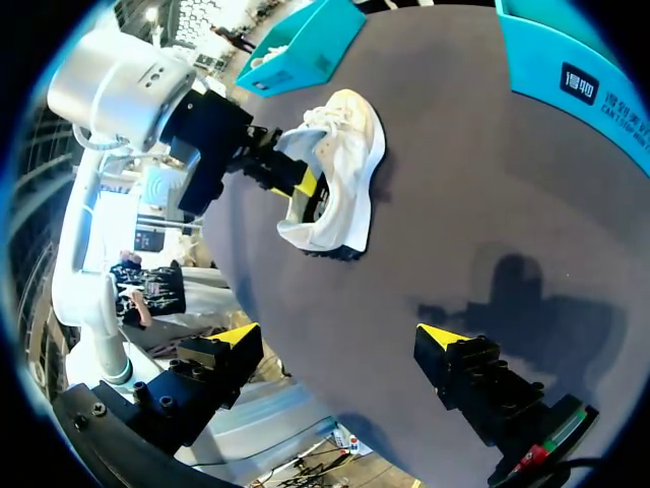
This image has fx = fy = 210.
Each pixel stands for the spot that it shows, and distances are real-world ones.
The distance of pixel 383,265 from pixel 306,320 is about 19 centimetres.
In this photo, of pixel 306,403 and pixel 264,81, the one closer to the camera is pixel 264,81.
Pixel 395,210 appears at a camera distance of 29 centimetres.
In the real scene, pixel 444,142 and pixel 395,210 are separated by 12 centimetres, point to point.
